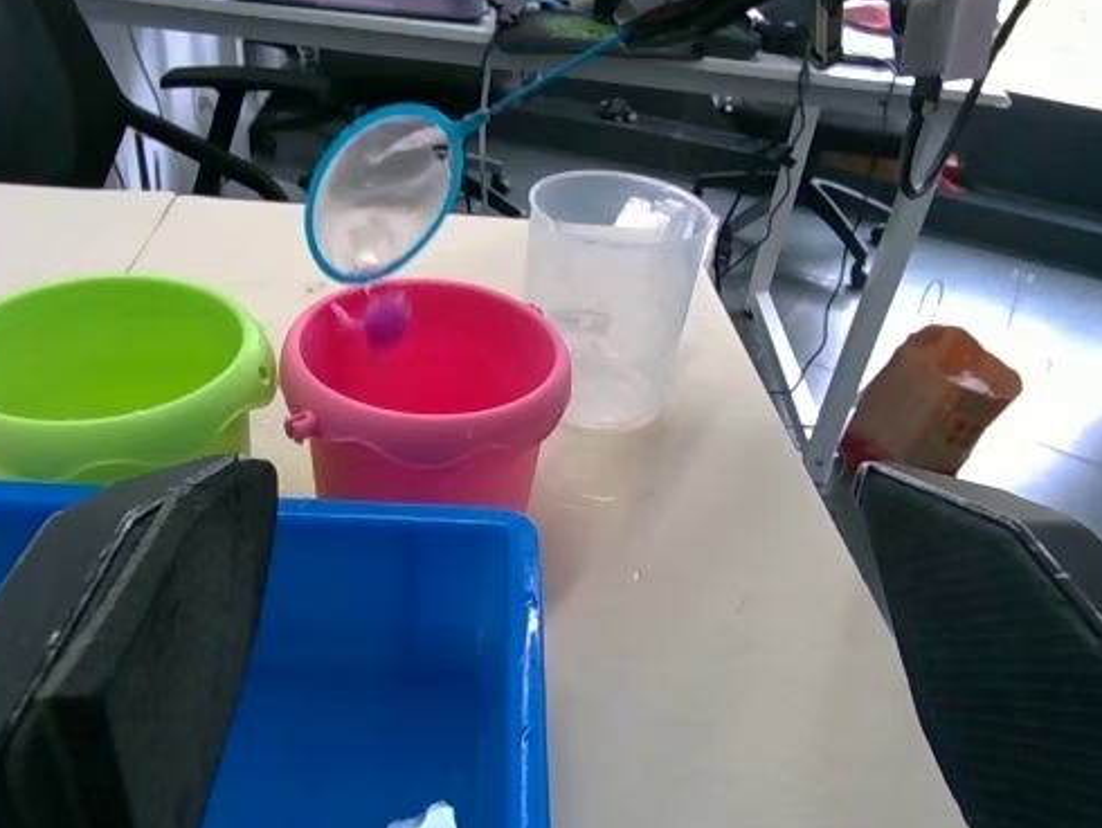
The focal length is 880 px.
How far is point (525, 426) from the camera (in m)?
0.318
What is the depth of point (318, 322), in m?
0.352
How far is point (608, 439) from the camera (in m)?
0.479
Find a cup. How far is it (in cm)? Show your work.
Position in the image: (615, 313)
Edge pixels: (615, 428), (624, 174)
Size in pixels = √((624 - 615)² + (428 - 174)²) = 254 px
Real size ≈ 13.0 cm
Depth = focal length · real size / size in pixels = 880 · 13.0 / 254 = 45.0 cm
